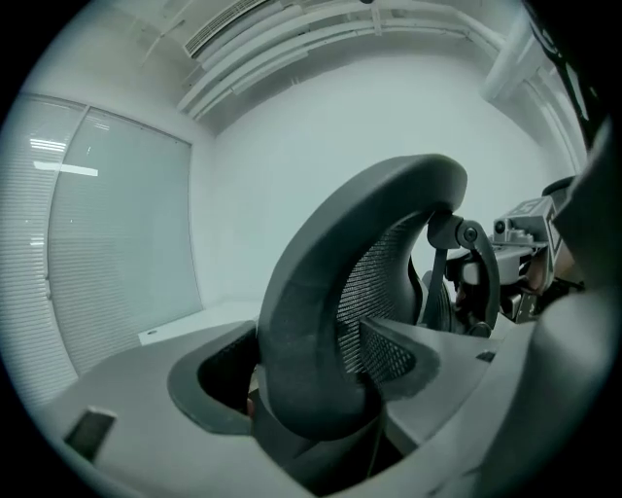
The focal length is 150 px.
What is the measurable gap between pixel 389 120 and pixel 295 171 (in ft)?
2.493

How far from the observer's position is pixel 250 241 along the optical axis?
44.90 inches

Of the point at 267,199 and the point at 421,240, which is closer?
the point at 421,240

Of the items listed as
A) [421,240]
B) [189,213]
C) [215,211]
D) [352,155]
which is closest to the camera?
[421,240]

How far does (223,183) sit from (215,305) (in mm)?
1149

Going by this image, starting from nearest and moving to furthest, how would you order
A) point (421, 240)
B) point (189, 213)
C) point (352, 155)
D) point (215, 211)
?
point (421, 240), point (352, 155), point (189, 213), point (215, 211)

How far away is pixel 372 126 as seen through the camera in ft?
2.563

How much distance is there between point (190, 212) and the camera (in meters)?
1.075

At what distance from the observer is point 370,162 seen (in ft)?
2.637

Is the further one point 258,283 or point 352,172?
point 258,283

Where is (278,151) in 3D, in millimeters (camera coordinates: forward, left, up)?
(1037, 253, 776)

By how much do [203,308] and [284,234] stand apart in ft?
3.081

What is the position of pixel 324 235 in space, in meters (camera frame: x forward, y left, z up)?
(0.069, -0.007, 0.006)

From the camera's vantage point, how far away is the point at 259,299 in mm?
1120

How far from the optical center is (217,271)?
1253 millimetres

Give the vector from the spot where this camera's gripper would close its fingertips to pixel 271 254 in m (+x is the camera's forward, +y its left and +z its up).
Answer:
(0.962, 0.294, 0.006)

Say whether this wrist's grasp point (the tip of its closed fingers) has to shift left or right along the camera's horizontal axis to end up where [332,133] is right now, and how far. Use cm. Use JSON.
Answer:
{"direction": "right", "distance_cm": 15.4}

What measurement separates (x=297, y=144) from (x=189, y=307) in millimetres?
1540

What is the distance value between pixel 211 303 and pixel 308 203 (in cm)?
118.4

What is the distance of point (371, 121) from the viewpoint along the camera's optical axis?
30.65 inches

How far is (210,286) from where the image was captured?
1.155m

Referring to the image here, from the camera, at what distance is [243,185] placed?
116.2 centimetres

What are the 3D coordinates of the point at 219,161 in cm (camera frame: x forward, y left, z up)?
(129.0, 97.2, 92.3)

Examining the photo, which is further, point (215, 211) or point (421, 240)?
point (215, 211)

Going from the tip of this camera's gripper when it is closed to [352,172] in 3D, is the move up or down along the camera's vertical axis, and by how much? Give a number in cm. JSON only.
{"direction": "up", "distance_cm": 53.3}

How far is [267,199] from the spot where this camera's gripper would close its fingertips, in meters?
1.107

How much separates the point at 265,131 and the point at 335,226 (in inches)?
59.04
